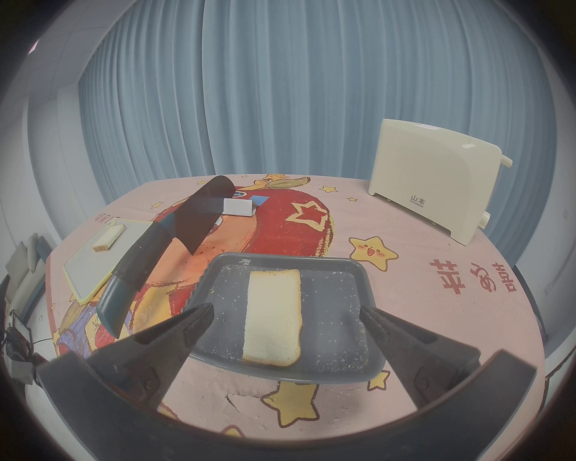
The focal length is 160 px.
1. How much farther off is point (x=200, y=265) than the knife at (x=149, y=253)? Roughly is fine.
About 2 in.
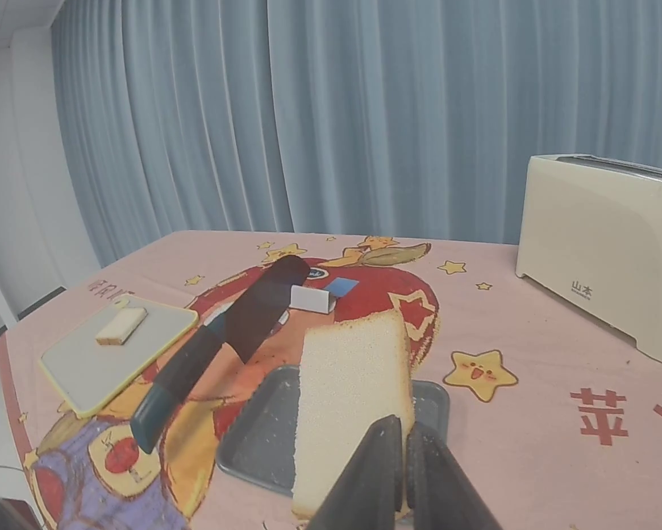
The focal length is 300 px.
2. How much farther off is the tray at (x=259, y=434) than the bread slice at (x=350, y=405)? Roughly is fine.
About 4 in.
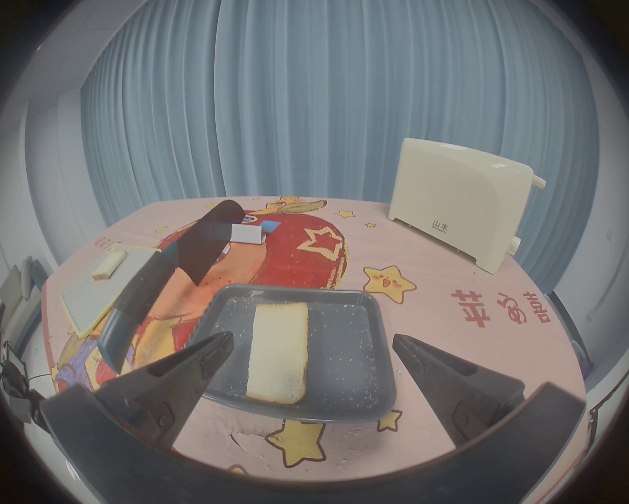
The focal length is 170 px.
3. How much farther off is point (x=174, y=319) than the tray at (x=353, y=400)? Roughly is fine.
About 2 in.
